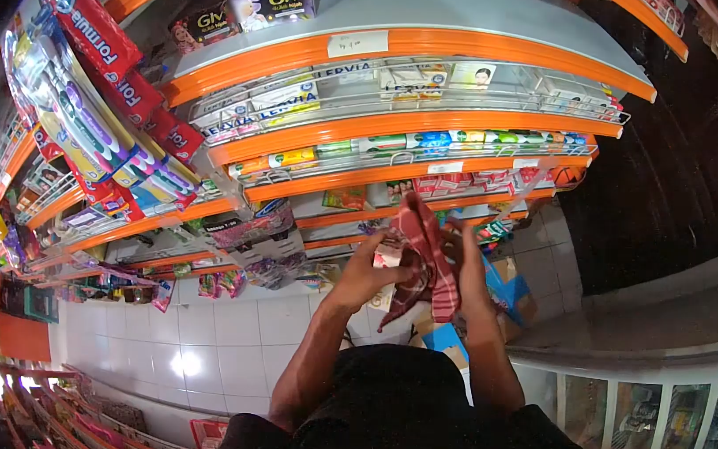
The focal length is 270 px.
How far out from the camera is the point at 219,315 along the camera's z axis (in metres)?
1.350

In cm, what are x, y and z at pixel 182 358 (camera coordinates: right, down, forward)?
(-114.5, 84.4, 131.2)

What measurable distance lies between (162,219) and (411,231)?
21.85 inches

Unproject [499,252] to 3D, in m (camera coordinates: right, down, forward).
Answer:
(0.779, 0.150, 1.360)

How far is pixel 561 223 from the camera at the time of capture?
1379 mm

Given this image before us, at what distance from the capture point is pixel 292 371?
1.191ft

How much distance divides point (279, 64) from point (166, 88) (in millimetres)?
149

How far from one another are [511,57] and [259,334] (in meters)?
1.535

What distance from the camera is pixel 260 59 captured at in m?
0.253

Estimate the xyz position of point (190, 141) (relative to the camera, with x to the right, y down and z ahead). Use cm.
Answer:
(-24.3, -12.2, 32.2)

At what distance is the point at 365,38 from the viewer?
24.8 cm

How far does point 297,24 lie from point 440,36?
0.560 ft

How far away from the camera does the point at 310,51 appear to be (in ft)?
0.838

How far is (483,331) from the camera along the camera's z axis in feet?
1.127

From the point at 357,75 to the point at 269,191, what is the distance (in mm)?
289

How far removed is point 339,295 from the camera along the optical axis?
0.365 meters

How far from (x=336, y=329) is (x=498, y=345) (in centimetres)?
24.9

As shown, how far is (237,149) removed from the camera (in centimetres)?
39.4
